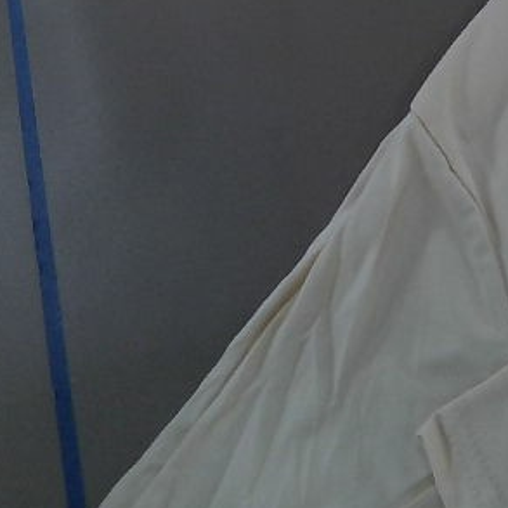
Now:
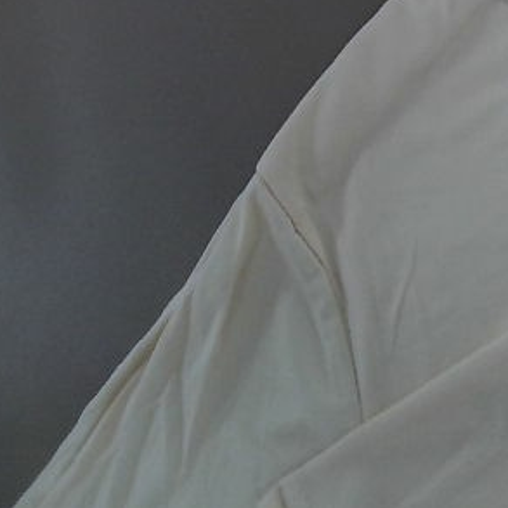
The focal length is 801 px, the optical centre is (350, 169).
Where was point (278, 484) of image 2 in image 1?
[435, 412]
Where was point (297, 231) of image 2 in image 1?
[447, 170]
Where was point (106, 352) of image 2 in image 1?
[249, 289]
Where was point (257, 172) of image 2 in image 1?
[412, 112]
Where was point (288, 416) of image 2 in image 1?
[445, 348]
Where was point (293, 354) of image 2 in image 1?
[448, 288]
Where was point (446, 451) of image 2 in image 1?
out of view
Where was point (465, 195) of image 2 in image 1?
out of view
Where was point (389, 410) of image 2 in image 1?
out of view
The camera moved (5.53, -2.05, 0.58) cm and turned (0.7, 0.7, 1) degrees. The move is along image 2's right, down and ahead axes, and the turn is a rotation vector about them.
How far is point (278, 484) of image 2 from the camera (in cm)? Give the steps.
Match in image 1: (435, 412)
Lens distortion: small
With the camera's turn undone = (435, 412) rotated by (-0.7, -0.7, -1) degrees = (430, 421)
Parallax in x = 430 − 278 = 152 px
Pixels from centre = 430 − 350 = 80 px
Depth = (focal length × move right − pixels from centre × move ahead) ÷ parallax = (801 × 5.53 − 80 × 0.58) ÷ 152 = (4429.53 − 46.4) ÷ 152 = 4383.13 ÷ 152 = 28.8 cm
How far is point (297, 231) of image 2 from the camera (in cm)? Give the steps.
Match in image 1: (447, 170)
Lens distortion: small
With the camera's turn undone = (447, 170) rotated by (-0.7, -0.7, -1) degrees = (437, 178)
Parallax in x = 437 − 297 = 140 px
Pixels from centre = 437 − 350 = 87 px
Depth = (focal length × move right − pixels from centre × move ahead) ÷ parallax = (801 × 5.53 − 87 × 0.58) ÷ 140 = (4429.53 − 50.46) ÷ 140 = 4379.07 ÷ 140 = 31.3 cm
